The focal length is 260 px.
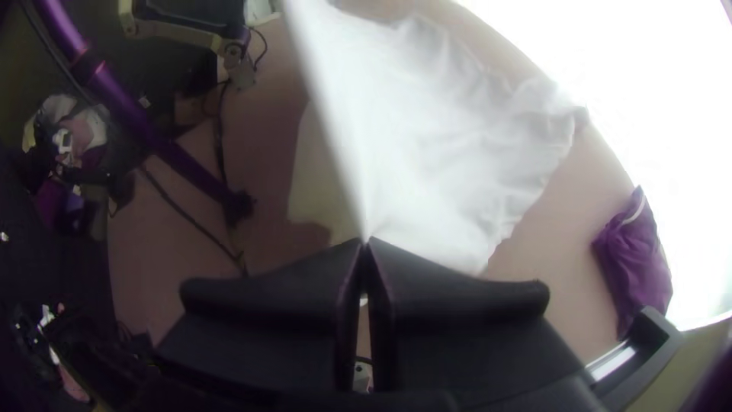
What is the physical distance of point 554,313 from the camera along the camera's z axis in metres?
0.28

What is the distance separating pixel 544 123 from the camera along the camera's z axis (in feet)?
1.41

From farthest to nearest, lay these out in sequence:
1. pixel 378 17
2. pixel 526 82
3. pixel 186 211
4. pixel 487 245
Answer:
pixel 378 17, pixel 526 82, pixel 186 211, pixel 487 245

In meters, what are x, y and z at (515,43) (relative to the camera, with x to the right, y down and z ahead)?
(0.406, -0.359, 0.563)

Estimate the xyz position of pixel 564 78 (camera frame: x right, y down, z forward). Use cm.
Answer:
(51.0, -24.7, 49.8)

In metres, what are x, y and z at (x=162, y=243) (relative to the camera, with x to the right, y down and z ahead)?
(-0.394, 0.132, 0.381)

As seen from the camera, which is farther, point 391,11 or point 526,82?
point 391,11

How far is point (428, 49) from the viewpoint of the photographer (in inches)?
21.16

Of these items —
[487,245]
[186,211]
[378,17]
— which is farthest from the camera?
[378,17]

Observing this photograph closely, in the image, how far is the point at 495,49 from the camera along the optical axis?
21.59 inches

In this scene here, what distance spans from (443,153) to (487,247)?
0.16m

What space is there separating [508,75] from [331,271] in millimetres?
605

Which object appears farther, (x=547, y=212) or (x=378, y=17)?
(x=378, y=17)

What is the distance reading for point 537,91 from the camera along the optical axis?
47.3 centimetres

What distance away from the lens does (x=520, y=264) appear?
0.32 meters

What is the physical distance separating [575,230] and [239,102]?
712 mm

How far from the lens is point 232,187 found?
16.58 inches

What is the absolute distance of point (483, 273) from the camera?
31.6cm

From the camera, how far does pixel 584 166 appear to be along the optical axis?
1.247 ft

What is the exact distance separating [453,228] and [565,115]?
0.39m

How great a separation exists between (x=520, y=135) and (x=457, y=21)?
0.41 meters

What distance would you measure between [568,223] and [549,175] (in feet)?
0.30
